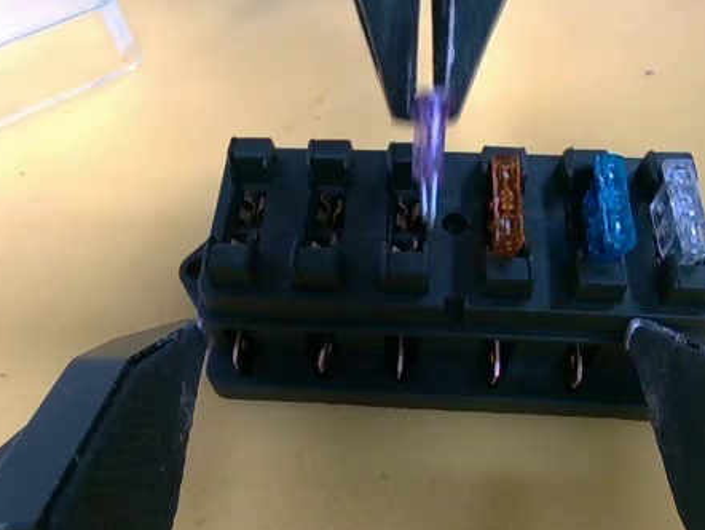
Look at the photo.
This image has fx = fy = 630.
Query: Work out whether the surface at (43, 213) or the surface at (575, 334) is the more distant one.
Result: the surface at (43, 213)
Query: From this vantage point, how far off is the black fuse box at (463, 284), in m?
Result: around 0.109 meters
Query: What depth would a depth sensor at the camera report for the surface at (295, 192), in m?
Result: around 0.124 meters
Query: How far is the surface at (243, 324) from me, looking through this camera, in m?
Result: around 0.114 meters
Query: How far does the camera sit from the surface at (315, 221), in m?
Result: around 0.121 meters
